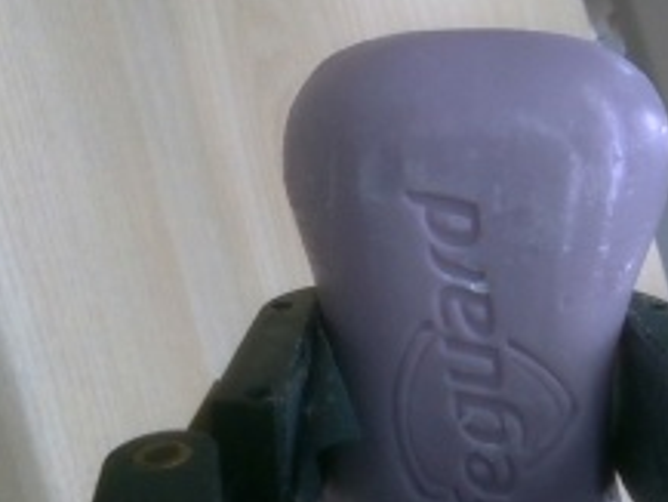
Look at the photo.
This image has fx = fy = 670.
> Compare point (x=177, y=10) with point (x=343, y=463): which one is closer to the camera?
Point (x=343, y=463) is in front.
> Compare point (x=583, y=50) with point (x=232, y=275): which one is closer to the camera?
Point (x=583, y=50) is in front.
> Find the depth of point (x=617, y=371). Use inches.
Its depth is about 3.2 inches.
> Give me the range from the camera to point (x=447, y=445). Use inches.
Roughly 3.1 inches from the viewpoint.
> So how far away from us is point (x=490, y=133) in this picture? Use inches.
It's 2.9 inches away.
